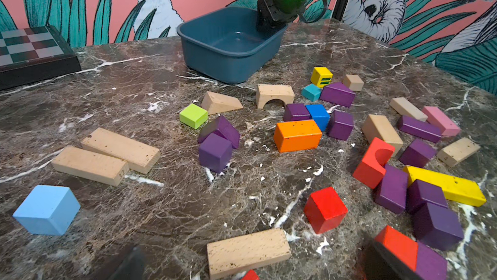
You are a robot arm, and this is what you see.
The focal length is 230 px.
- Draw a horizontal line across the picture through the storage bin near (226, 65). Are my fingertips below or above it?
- below
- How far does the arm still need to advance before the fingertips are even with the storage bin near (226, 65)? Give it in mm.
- 329 millimeters
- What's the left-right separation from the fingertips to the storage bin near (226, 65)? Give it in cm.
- 4.7 centimeters to the left
